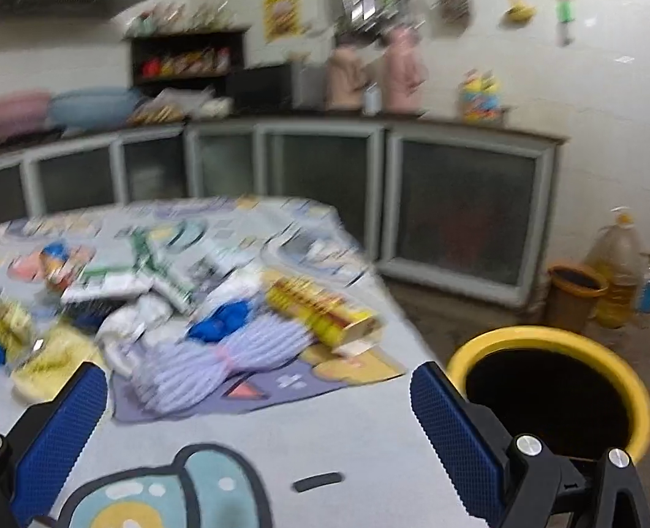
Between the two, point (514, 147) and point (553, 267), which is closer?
point (514, 147)

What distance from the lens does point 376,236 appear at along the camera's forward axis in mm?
1520

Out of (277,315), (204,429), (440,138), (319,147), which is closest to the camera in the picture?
(204,429)

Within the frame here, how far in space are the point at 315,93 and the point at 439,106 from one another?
0.65 metres

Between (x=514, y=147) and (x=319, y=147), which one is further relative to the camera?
(x=319, y=147)

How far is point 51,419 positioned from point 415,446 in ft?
0.75

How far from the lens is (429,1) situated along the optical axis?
1515 mm

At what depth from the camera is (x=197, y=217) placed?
0.74 metres

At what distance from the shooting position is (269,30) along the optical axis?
79.18 inches

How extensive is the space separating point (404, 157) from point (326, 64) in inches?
30.53

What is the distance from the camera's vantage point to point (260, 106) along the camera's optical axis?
1.84 meters

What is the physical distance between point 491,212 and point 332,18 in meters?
1.40

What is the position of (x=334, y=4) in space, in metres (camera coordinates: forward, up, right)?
(1.747, 1.437, 0.117)

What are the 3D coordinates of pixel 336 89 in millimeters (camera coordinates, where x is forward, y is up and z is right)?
(1738, 865, 83)

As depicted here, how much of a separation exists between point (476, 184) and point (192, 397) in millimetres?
1262

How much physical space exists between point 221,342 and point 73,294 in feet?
0.50

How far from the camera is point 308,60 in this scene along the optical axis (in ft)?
6.43

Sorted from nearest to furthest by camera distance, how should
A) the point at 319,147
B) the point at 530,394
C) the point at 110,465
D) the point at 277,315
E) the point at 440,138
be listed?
the point at 110,465 → the point at 277,315 → the point at 530,394 → the point at 440,138 → the point at 319,147

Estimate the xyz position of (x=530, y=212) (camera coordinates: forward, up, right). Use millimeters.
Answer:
(1183, 174, 734)

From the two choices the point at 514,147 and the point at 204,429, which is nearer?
the point at 204,429

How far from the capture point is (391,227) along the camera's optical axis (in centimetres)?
148.1

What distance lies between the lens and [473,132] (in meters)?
1.18

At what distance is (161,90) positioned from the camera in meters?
2.23
